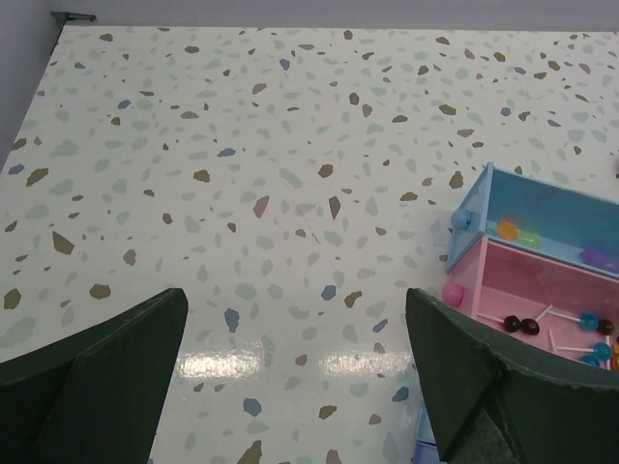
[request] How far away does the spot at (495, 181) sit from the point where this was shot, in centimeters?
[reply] About 33.3 centimeters from the camera.
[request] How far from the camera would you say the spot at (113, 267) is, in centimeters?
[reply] Looks like 34.8 centimeters.
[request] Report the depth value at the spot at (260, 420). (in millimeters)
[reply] I'd say 293 millimeters.
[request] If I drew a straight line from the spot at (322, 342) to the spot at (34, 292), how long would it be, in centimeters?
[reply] About 26.2 centimeters apart.
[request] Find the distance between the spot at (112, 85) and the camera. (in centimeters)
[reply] Depth: 45.3 centimeters.
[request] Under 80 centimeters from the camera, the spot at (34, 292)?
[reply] Yes
